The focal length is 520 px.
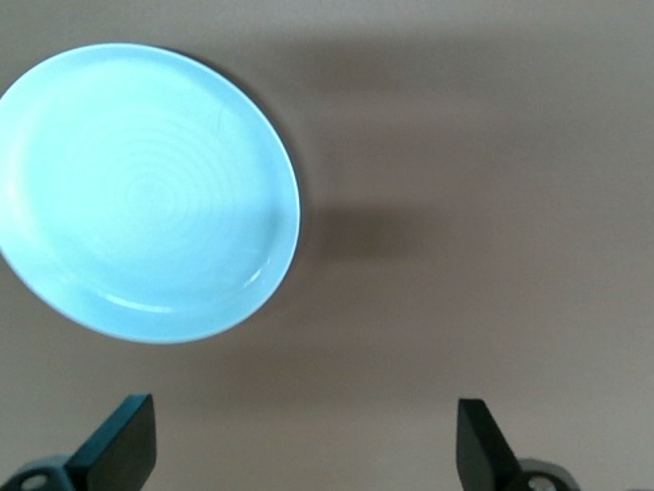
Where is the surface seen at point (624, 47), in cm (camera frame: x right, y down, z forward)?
(16.7, -11.1, 27.6)

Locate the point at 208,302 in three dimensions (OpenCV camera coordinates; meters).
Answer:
(-0.078, 0.037, 0.344)

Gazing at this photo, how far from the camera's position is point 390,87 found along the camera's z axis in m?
0.29

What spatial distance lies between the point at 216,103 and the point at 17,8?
115mm

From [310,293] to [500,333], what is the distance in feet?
0.45

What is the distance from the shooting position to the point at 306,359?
36.9 cm

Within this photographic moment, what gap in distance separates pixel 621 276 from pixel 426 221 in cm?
14.0

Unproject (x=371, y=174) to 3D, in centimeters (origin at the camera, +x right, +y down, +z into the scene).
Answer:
(2.7, -4.3, 31.1)

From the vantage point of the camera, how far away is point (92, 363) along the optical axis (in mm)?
374

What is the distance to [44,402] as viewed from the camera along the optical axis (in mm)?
389

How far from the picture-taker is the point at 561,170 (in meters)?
0.31

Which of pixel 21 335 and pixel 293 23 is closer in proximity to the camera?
pixel 293 23

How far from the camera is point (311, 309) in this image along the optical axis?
0.35m

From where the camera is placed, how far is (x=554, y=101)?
29.0cm

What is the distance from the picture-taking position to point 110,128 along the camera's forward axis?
0.30 metres

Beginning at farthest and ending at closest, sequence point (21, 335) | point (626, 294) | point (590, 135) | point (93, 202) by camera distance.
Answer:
point (21, 335), point (626, 294), point (93, 202), point (590, 135)

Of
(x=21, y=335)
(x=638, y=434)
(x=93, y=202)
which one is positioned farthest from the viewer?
(x=638, y=434)

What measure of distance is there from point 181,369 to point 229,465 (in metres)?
0.10

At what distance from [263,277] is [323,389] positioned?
10.4cm

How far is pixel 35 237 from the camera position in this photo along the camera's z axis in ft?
1.06

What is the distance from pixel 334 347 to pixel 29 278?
0.20 meters

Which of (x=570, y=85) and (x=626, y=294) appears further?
(x=626, y=294)

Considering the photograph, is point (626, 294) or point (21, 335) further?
point (21, 335)
